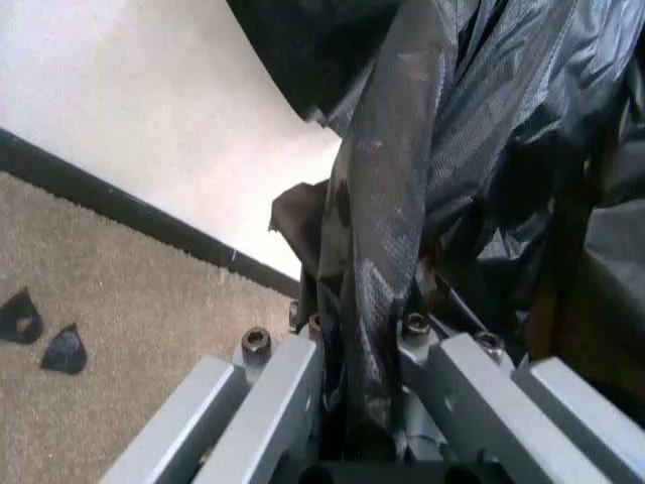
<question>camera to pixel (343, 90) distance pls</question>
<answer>26.8cm or so.</answer>
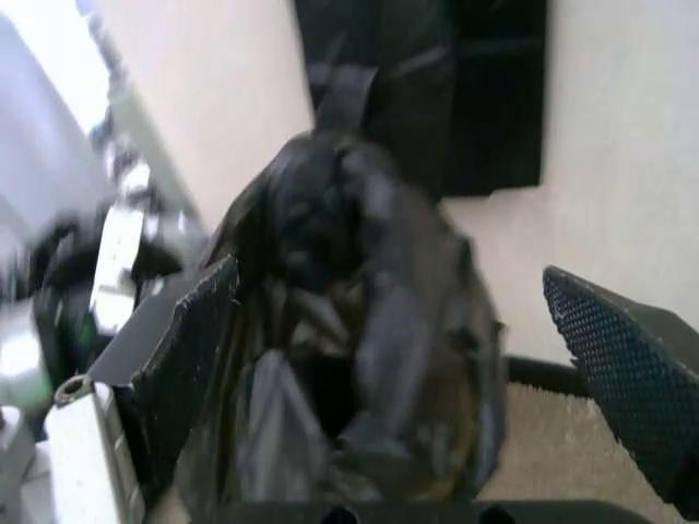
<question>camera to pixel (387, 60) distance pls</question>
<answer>37.6cm or so.</answer>
